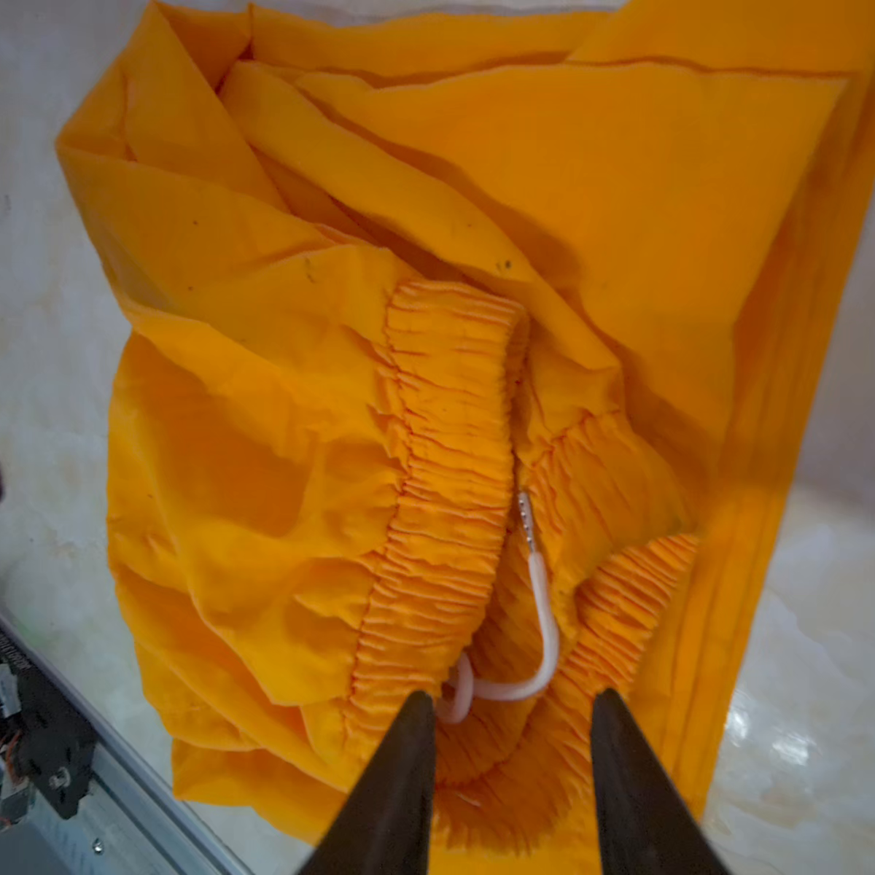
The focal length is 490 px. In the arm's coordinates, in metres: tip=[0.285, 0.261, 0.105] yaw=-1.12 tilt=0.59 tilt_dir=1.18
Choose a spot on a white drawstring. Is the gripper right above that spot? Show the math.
White drawstring: pixel (545, 629)
Spot straight below the gripper: (581, 609)
Error right in the picture ~ -0.009 m
Error up in the picture ~ -0.005 m
Picture right, in the arm's axes = (cos(yaw), sin(yaw)) = (cos(-1.12), sin(-1.12)) = (0.436, -0.900)
Picture up, in the arm's axes = (-sin(yaw), cos(yaw)) = (0.900, 0.436)
Move = error right * picture right + error up * picture up = -0.009 * (0.436, -0.900) + (-0.005) * (0.900, 0.436) = (-0.008, 0.006) m
Goal = tip + move = (0.285, 0.261) + (-0.008, 0.006) = (0.277, 0.267) m
Length of the move = sqrt((-0.008)**2 + 0.006**2) = 0.010 m
Lined up (within 0.02 m)? 0.010 < 0.02, so yes
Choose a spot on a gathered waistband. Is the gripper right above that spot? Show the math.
Gathered waistband: pixel (450, 469)
Spot straight below the gripper: (581, 609)
Error right in the picture ~ -0.037 m
Error up in the picture ~ 0.039 m
Picture right, in the arm's axes = (cos(yaw), sin(yaw)) = (cos(-1.12), sin(-1.12)) = (0.436, -0.900)
Picture up, in the arm's axes = (-sin(yaw), cos(yaw)) = (0.900, 0.436)
Move = error right * picture right + error up * picture up = -0.037 * (0.436, -0.900) + 0.039 * (0.900, 0.436) = (0.019, 0.050) m
Goal = tip + move = (0.285, 0.261) + (0.019, 0.050) = (0.304, 0.311) m
Length of the move = sqrt(0.019**2 + 0.050**2) = 0.053 m
Lined up (within 0.02 m)? 0.053 >= 0.02, so no
